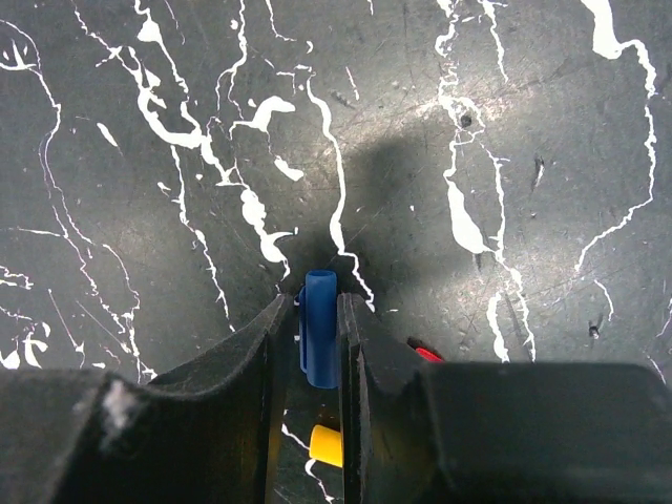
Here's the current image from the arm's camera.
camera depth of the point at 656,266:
138 mm.
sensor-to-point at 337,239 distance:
149 mm.
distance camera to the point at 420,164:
140 mm.
